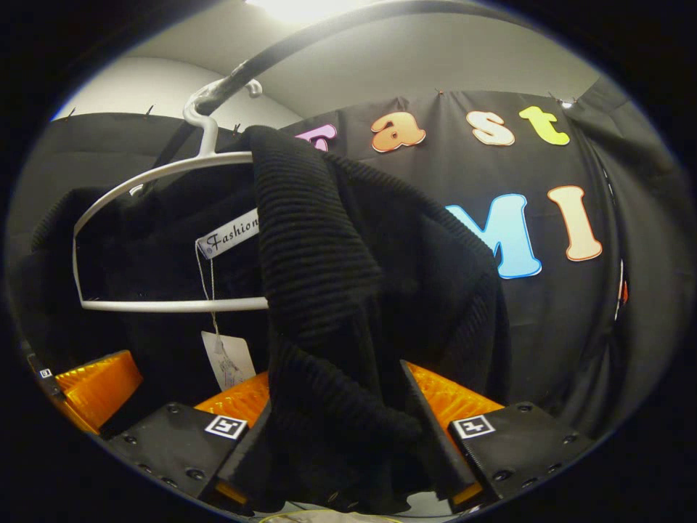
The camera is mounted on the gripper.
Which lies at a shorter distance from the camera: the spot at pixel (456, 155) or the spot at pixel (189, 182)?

the spot at pixel (189, 182)

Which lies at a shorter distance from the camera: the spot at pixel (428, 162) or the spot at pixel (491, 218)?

the spot at pixel (491, 218)

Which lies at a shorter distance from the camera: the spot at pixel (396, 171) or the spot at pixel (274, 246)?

the spot at pixel (274, 246)

